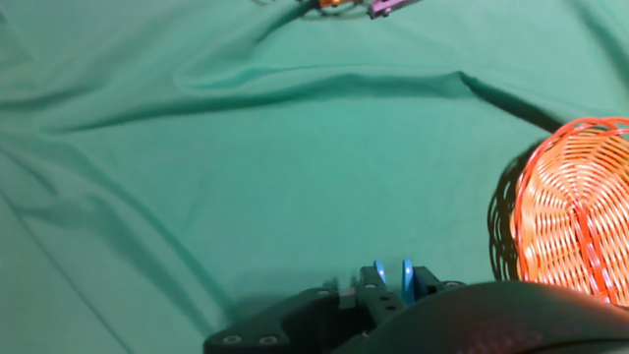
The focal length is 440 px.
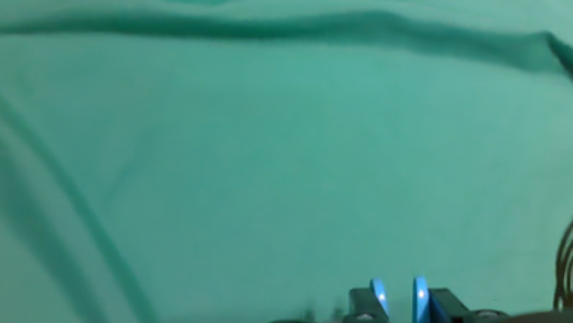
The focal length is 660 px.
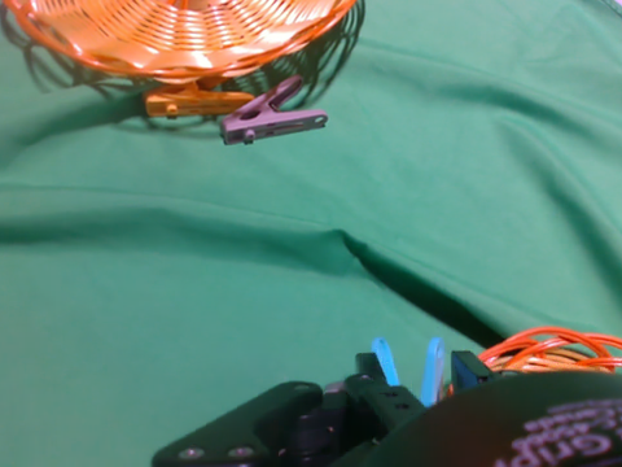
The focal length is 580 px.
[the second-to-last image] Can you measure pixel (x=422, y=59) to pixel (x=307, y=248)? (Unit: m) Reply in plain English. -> Roughly 0.117 m in a straight line.
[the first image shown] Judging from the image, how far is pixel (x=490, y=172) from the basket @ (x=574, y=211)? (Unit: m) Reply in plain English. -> Best guess: 0.068 m.
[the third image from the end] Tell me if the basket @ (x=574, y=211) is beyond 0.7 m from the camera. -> No
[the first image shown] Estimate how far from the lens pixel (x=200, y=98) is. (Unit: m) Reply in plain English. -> About 0.327 m.
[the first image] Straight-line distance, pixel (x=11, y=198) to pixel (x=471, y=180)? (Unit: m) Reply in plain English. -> Around 0.341 m, point to point.
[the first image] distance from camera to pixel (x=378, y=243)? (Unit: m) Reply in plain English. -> I'd estimate 0.340 m.
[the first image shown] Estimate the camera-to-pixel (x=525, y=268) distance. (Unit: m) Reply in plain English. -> The camera is 0.307 m from pixel (x=525, y=268).
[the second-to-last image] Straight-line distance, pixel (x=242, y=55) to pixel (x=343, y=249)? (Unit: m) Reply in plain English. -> It comes to 0.114 m.
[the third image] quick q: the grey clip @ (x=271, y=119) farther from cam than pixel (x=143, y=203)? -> Yes
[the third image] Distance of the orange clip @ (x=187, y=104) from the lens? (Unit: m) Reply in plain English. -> About 0.304 m from the camera.
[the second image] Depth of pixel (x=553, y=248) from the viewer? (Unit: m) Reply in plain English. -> Roughly 0.344 m.
